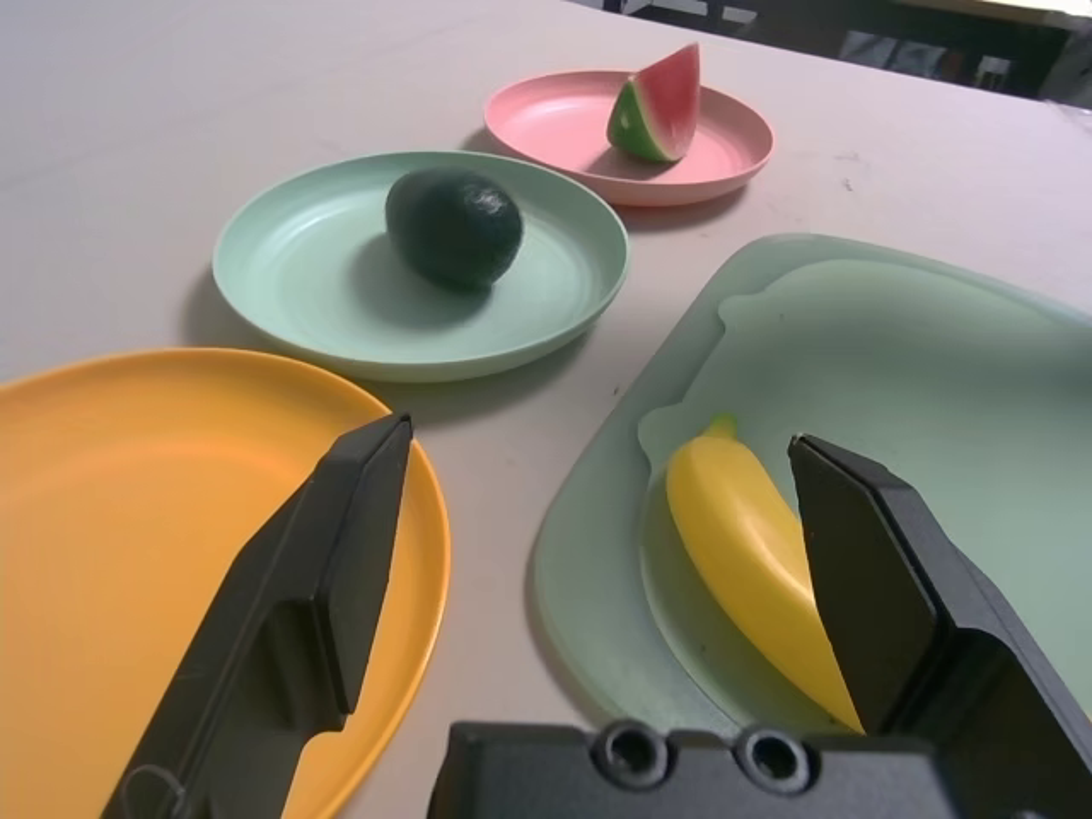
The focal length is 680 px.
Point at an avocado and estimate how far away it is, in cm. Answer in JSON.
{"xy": [453, 220], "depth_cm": 29.5}
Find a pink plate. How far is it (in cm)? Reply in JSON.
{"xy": [548, 118], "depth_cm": 48.4}
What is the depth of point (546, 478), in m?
0.25
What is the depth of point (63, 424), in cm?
24.3
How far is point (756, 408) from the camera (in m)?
0.28
